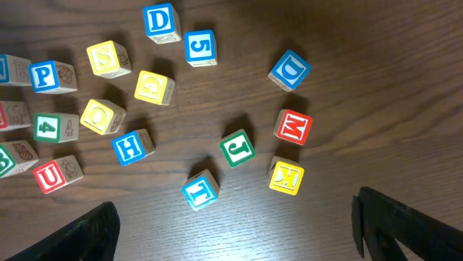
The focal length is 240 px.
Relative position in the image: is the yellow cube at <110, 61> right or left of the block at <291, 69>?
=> left
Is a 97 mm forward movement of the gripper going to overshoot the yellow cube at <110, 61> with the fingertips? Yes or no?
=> no
